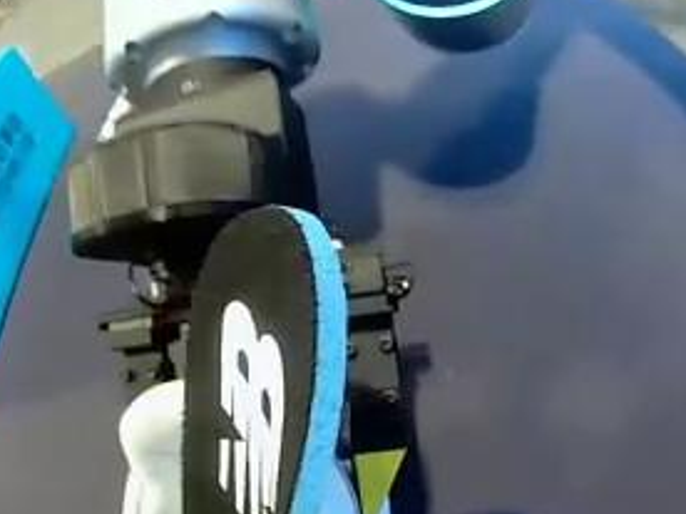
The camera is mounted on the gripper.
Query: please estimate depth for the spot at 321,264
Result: 0.095 m.
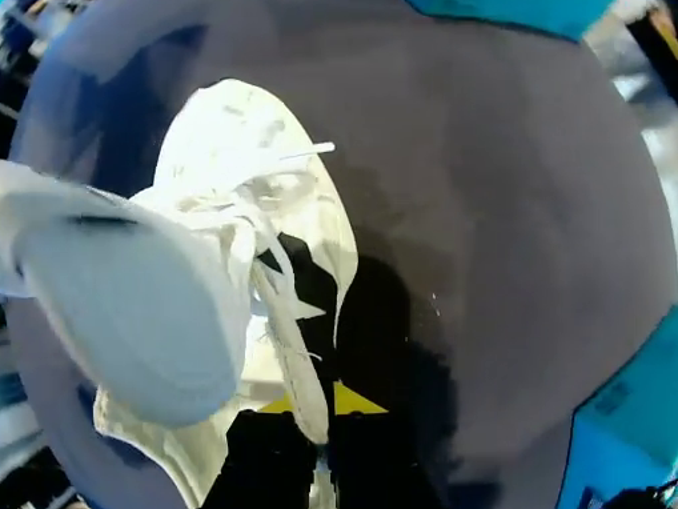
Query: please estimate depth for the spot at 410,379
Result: 0.169 m.
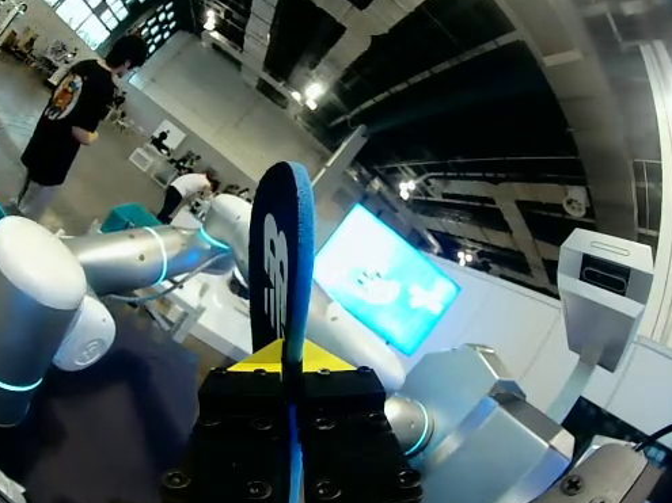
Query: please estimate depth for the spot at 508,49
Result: 3.104 m.
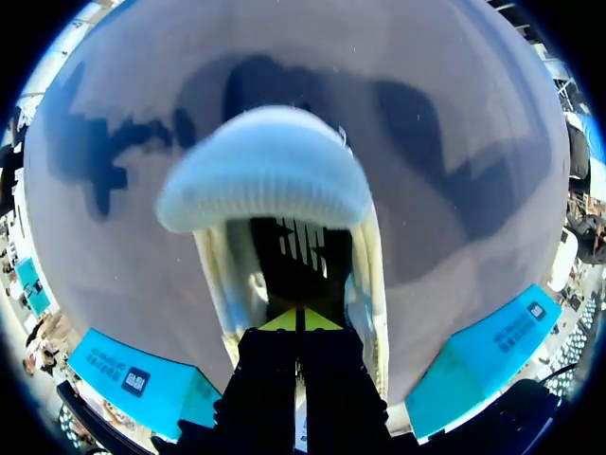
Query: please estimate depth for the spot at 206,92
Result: 0.115 m.
